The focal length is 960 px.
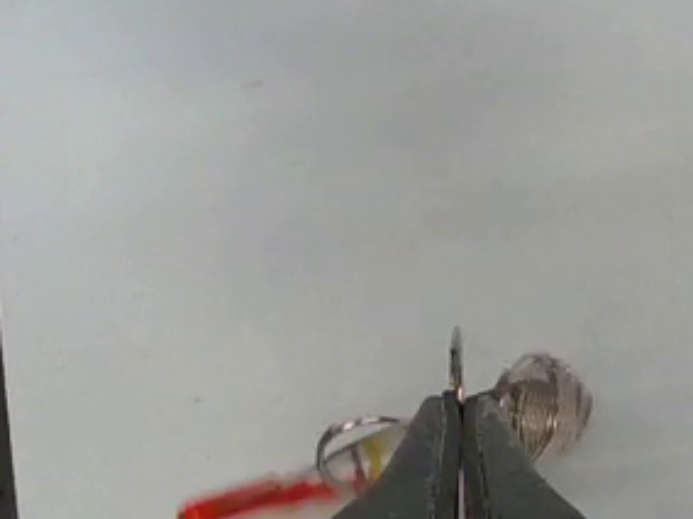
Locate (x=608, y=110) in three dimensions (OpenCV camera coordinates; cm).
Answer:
(9.6, -5.4, 34.3)

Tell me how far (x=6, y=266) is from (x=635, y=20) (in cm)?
24.2

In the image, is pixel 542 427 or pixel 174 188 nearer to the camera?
pixel 542 427

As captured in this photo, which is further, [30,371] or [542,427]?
[30,371]

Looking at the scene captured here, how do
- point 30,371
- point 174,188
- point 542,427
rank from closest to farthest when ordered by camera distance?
point 542,427 < point 30,371 < point 174,188

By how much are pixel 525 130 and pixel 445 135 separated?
29 mm

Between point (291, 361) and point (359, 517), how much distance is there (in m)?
0.22

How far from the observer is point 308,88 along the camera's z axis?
35.1cm

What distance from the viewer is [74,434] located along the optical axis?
12.02 inches

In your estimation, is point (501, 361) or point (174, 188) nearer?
point (501, 361)

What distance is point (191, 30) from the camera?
36.3cm

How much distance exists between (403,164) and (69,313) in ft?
0.40

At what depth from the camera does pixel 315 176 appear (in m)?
0.34

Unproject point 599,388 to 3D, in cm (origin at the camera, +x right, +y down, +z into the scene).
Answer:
(8.2, 4.2, 30.3)

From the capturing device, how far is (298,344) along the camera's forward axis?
1.027 ft

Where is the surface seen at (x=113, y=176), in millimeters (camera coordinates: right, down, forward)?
(-78, -28, 340)

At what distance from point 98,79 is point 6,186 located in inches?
1.98

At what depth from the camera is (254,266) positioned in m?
0.32

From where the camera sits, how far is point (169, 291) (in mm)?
323

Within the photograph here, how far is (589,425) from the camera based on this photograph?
0.977 ft

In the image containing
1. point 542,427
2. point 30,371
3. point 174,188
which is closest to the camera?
point 542,427

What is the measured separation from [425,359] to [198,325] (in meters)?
0.07

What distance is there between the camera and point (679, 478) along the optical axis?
0.949ft
